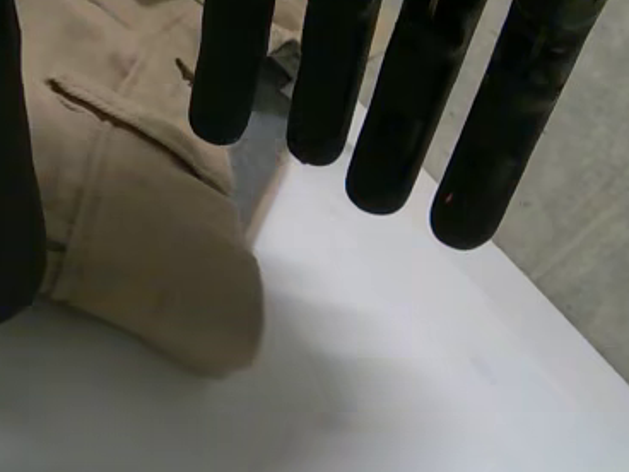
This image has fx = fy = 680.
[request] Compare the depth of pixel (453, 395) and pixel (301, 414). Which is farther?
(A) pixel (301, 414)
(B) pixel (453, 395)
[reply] B
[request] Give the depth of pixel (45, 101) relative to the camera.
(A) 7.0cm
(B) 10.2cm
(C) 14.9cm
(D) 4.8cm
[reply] C
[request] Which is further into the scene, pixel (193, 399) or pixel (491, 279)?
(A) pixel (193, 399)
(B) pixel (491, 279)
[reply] B
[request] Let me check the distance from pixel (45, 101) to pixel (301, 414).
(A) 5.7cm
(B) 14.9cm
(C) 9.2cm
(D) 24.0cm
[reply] C
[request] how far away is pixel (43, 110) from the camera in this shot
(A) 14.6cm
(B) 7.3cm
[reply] A
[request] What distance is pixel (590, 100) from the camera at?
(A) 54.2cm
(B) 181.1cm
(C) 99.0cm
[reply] A
